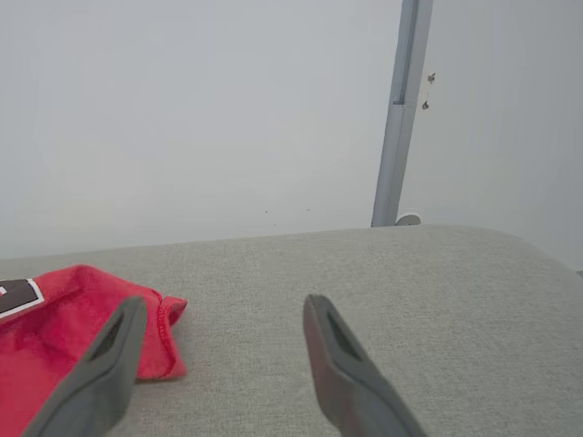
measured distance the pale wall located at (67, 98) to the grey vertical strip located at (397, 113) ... 46.6 centimetres
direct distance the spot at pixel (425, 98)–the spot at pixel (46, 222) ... 60.2 centimetres
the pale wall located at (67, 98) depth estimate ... 47.6 centimetres
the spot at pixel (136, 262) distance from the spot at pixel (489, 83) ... 57.9 centimetres
